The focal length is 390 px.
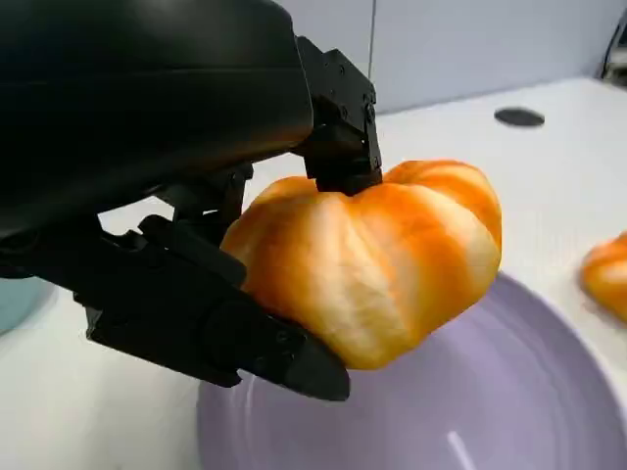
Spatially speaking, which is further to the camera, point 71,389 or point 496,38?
point 496,38

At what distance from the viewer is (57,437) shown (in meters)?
0.20

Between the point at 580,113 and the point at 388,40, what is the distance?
0.834 ft

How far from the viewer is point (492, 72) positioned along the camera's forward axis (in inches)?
19.96

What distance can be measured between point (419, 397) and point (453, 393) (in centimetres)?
1.8

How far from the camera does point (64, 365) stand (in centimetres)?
23.2

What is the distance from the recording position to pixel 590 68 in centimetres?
55.3

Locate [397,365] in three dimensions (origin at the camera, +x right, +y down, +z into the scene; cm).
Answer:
(4.5, 7.4, 22.1)

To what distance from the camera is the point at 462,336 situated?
0.23 metres

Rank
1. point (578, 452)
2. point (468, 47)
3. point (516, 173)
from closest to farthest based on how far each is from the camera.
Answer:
point (578, 452)
point (516, 173)
point (468, 47)

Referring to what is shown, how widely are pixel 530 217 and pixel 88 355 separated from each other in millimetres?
343

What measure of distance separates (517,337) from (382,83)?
0.35 metres

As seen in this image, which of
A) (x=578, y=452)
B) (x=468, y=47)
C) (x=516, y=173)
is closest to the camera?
(x=578, y=452)

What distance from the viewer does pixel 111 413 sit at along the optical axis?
209 mm

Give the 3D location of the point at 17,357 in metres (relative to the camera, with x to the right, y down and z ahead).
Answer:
(-0.188, 0.076, 0.237)

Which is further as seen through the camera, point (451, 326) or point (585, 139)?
point (585, 139)

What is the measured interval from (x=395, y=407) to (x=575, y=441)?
3.29 inches

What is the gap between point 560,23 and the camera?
493 mm

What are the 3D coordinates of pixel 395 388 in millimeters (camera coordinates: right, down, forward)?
(42, 84, 211)

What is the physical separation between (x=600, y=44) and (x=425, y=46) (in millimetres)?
281

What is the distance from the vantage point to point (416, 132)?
0.45 m

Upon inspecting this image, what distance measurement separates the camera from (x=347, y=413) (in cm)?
20.2

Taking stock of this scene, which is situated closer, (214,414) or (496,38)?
(214,414)
